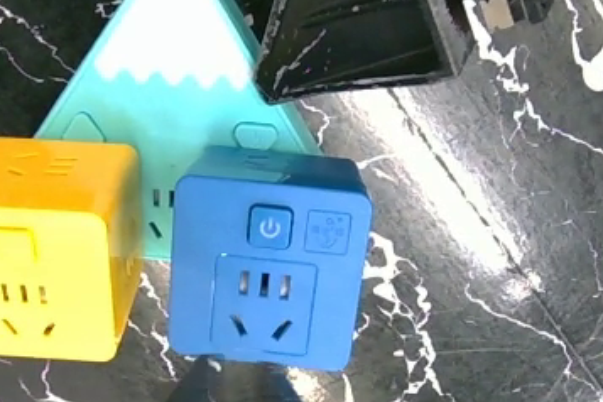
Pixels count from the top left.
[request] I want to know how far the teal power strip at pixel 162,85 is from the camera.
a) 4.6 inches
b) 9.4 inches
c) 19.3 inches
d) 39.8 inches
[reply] b) 9.4 inches
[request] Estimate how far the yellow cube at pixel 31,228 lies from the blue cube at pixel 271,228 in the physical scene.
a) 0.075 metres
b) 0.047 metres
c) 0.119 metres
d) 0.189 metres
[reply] a) 0.075 metres
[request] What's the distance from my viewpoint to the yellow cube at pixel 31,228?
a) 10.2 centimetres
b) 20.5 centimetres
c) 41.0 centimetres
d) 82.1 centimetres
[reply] b) 20.5 centimetres
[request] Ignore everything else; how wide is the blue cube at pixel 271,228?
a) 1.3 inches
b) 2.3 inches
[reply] b) 2.3 inches
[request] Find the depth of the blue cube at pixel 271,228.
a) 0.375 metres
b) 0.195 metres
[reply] b) 0.195 metres
